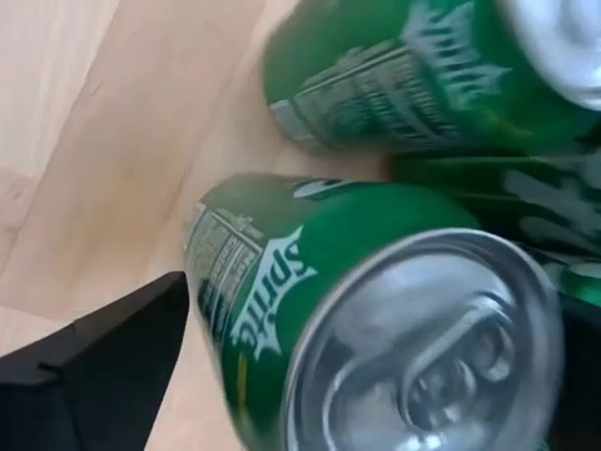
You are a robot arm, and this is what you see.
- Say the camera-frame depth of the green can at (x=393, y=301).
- Estimated at 6.8 cm.
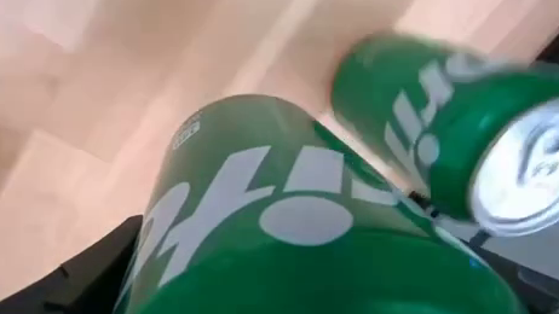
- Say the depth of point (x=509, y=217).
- Estimated at 15.4 cm.
